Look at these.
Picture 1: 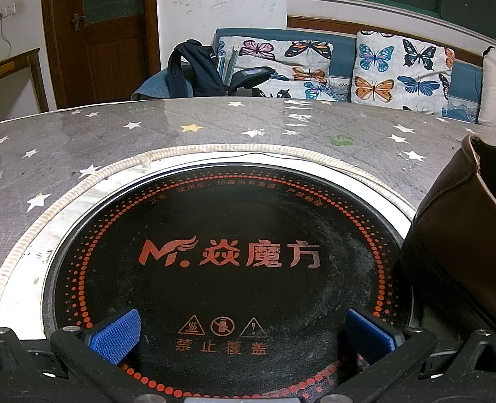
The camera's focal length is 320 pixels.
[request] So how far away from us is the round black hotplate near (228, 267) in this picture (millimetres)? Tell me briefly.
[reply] The camera is 179mm from the round black hotplate near (228, 267).
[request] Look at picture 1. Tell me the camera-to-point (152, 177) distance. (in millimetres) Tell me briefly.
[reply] Point (152, 177) sits about 264mm away.
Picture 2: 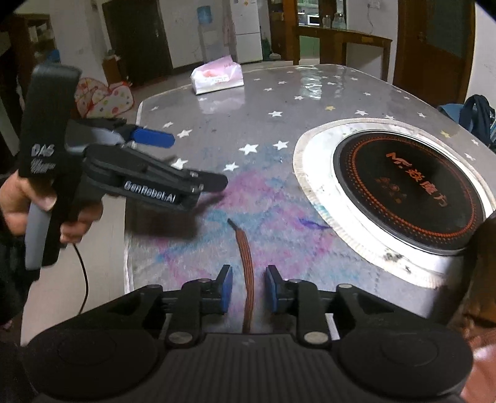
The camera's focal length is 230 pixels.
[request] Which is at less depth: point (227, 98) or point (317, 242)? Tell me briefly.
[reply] Point (317, 242), by the look of it.
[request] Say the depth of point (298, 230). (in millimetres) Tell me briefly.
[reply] Maybe 207mm.
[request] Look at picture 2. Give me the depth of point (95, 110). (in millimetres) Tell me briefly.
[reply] 2238mm from the camera.
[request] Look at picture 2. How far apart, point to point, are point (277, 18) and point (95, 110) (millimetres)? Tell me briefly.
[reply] Roughly 3591mm in a straight line.
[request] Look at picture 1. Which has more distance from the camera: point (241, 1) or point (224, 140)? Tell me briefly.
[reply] Point (241, 1) is further.
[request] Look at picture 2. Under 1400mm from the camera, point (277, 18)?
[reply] no
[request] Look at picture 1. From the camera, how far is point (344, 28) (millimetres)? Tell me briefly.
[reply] That's 1633mm.
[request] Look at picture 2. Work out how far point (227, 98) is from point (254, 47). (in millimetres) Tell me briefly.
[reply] Close to 4040mm.
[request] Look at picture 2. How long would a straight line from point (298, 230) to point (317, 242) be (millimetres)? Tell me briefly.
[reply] Approximately 21mm.
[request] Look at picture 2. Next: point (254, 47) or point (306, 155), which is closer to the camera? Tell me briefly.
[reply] The nearer one is point (306, 155).
